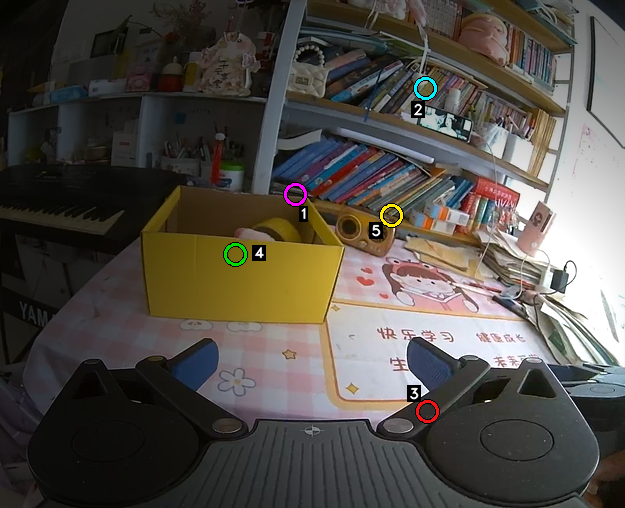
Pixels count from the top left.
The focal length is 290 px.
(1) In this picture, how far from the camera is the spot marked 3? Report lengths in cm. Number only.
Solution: 6.2
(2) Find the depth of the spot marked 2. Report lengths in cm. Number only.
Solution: 72.8
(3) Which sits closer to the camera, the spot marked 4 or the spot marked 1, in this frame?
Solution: spot marked 4
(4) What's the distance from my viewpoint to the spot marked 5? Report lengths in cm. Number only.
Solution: 88.8
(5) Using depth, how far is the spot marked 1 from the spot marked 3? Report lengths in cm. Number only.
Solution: 78.9
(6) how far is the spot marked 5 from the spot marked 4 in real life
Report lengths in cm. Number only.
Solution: 66.8
